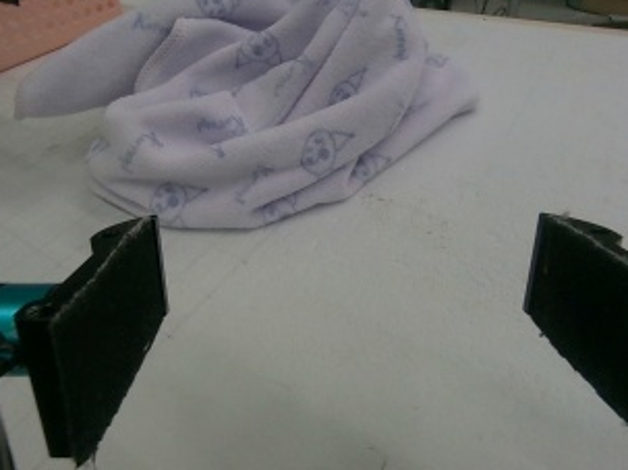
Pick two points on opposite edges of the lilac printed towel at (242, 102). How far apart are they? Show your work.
Physical size ≈ 19.9 cm
Endpoints: (90, 165), (417, 31)
Size in the image = √((417 - 90)² + (165 - 31)²) = 353 px
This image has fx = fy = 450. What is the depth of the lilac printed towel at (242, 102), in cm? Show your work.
Distance from the camera = focal length · physical size / size in the image = 450 · 19.9 / 353 = 25.4 cm
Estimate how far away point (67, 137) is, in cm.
31.3
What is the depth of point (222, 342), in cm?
17.6
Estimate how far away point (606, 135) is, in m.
0.261
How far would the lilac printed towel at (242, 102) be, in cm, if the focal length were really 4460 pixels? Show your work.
Distance from the camera = focal length · physical size / size in the image = 4460 · 19.9 / 353 = 251.4 cm
